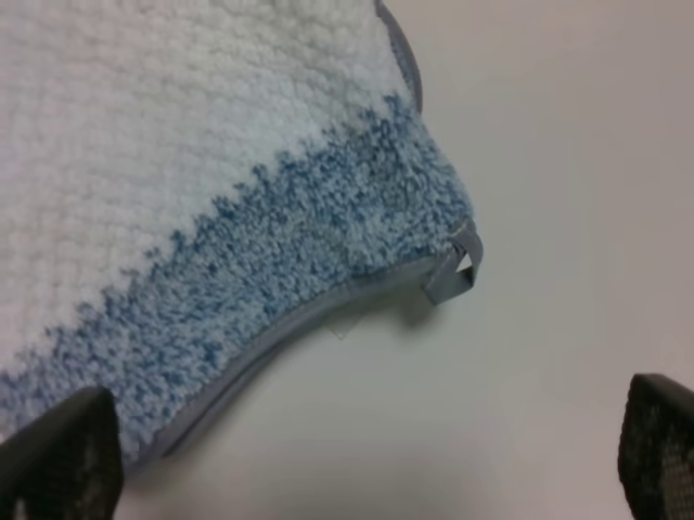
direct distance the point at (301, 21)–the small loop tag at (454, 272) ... 9 centimetres
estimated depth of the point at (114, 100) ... 19 centimetres
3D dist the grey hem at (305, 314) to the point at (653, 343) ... 17 centimetres
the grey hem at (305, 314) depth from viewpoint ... 22 centimetres
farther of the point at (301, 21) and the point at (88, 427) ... the point at (301, 21)
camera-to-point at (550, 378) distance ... 29 centimetres
